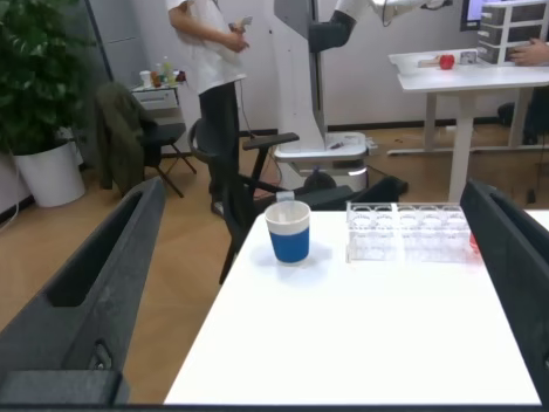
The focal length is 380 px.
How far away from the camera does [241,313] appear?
564mm

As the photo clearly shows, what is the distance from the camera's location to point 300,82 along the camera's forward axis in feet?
6.974

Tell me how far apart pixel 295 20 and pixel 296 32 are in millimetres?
57

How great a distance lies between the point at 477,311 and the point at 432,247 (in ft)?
0.462

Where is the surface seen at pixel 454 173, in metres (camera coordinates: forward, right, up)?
(1.895, 0.916, 0.163)

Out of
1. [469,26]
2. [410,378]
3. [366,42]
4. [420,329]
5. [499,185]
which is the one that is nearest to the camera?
[410,378]

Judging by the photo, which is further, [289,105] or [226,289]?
[289,105]

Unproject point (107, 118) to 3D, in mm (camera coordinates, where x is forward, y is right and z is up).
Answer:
(2419, -1064, 554)

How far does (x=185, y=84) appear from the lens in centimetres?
331.2

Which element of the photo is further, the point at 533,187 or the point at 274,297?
the point at 533,187

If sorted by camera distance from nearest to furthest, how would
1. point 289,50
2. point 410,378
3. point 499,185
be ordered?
point 410,378 < point 289,50 < point 499,185

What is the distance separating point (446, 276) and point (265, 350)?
301mm

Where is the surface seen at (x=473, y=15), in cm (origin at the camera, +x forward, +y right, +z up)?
(257.1, 138.2, 132.2)

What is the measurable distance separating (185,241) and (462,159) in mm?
1520

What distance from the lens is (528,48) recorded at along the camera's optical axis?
1.760 meters

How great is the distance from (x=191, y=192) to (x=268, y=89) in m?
1.373

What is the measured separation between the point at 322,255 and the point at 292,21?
168.4cm

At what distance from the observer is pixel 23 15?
88.28 inches

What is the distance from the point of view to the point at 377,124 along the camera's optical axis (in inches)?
137.49

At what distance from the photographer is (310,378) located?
453 mm

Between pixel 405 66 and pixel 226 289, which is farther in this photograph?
pixel 405 66

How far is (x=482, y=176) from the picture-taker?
241.0cm

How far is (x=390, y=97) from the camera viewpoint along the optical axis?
10.963 ft
